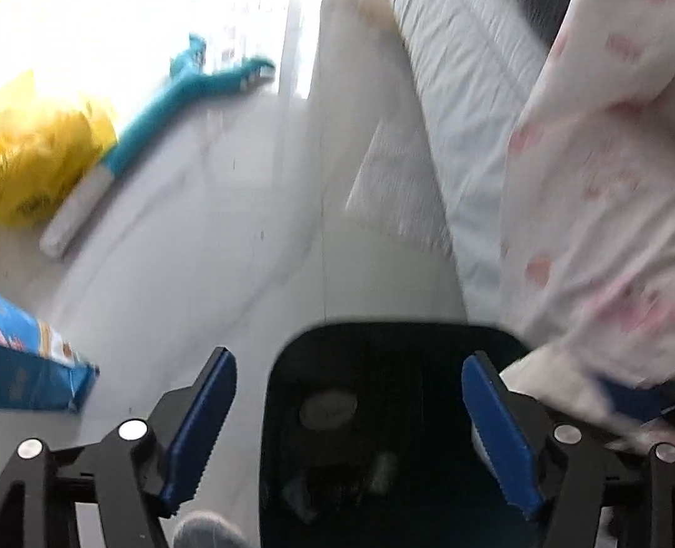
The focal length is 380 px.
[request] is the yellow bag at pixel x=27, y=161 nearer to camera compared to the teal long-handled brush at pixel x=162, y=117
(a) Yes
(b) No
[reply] a
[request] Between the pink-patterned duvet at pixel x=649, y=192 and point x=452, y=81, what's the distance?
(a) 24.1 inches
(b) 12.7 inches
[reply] b
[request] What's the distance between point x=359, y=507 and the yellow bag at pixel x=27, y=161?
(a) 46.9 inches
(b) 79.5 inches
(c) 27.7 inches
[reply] c
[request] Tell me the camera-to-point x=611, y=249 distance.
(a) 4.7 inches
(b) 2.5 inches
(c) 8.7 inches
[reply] c
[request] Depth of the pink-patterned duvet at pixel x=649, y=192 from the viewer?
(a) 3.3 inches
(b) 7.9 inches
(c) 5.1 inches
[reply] b
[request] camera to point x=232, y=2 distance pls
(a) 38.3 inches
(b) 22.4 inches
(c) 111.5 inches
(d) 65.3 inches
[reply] a
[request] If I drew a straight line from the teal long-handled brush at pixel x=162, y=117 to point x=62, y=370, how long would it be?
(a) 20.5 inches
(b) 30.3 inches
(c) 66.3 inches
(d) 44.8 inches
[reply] a
